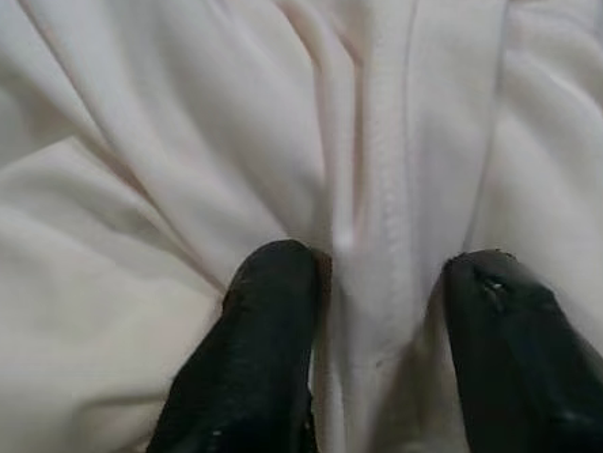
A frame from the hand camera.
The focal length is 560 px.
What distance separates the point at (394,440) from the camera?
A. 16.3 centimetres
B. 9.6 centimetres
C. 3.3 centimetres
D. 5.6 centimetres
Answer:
B.
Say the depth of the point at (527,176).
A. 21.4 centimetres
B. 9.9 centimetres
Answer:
B.
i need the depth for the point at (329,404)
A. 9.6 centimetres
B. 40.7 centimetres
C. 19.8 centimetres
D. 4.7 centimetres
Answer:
A.
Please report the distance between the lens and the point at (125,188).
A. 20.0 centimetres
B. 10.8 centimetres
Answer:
B.
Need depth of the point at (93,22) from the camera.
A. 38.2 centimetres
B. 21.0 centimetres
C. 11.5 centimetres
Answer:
C.
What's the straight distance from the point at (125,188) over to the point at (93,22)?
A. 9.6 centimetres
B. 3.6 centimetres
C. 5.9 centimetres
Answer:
B.
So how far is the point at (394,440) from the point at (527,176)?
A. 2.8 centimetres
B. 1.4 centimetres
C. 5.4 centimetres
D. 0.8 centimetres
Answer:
C.
